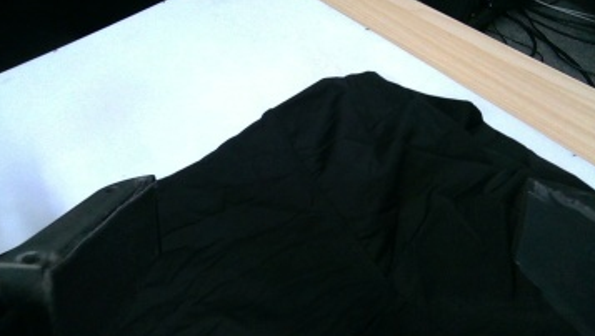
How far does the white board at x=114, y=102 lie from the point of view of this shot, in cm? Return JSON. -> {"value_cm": 32.0}
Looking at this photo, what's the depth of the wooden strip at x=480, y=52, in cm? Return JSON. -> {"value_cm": 34.1}
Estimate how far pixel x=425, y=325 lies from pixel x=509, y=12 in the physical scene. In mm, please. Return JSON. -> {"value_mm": 1590}
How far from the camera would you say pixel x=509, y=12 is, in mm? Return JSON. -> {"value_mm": 1394}
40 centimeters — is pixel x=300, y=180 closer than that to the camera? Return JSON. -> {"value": true}
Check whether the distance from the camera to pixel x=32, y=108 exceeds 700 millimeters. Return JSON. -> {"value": false}
